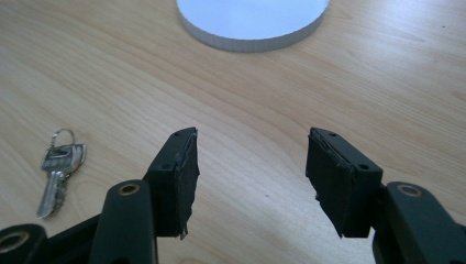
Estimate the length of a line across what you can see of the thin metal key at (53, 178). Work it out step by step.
Actual span ≈ 6.4 cm
Opposite edges: (37, 215), (74, 136)
Span in the image = √((74 - 37)² + (215 - 136)²) = 87 px
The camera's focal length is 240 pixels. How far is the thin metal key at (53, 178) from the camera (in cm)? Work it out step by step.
Distance from the camera = focal length × actual span / span in the image = 240 × 6.4 / 87 = 17.7 cm
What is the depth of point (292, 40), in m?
0.234
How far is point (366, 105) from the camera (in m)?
0.201
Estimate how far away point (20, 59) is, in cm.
25.0
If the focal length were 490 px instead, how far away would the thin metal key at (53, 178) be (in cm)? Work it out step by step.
Distance from the camera = focal length × actual span / span in the image = 490 × 6.4 / 87 = 36.0 cm
